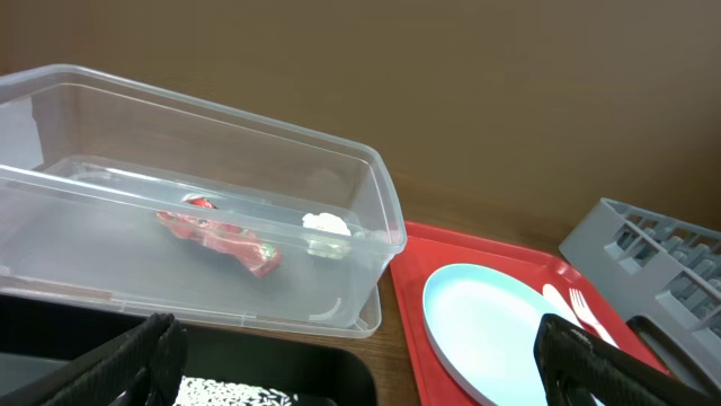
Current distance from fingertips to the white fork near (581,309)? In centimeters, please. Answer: Approx. 45.0 centimeters
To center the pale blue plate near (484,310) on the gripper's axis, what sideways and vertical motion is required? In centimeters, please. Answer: Right by 13.2 centimeters / down by 20.1 centimeters
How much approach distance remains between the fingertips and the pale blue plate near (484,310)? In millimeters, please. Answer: Approx. 229 millimeters
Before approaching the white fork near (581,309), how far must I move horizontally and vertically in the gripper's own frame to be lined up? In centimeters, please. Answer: Right by 26.9 centimeters / down by 23.8 centimeters
